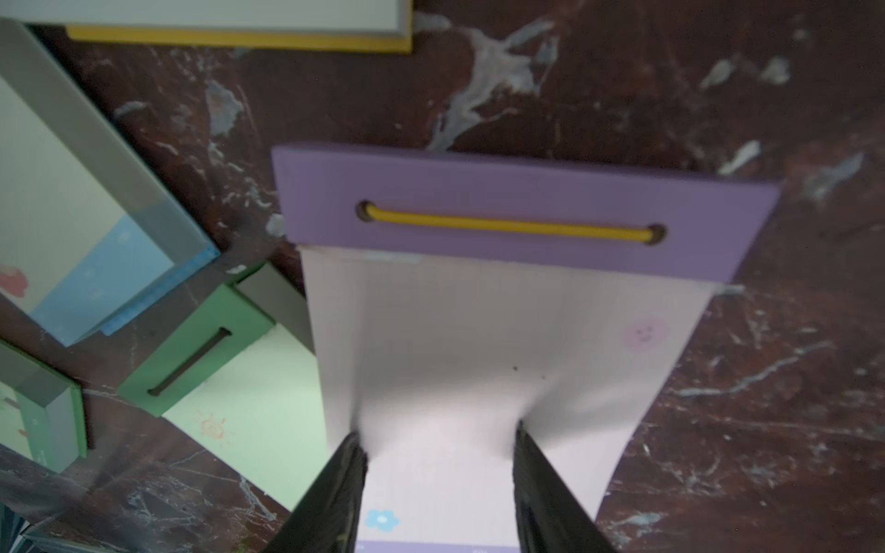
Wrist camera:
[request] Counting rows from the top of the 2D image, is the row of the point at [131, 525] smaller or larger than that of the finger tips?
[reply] larger
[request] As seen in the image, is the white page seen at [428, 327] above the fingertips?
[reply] yes
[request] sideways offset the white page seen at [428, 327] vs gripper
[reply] left by 0.002 meters
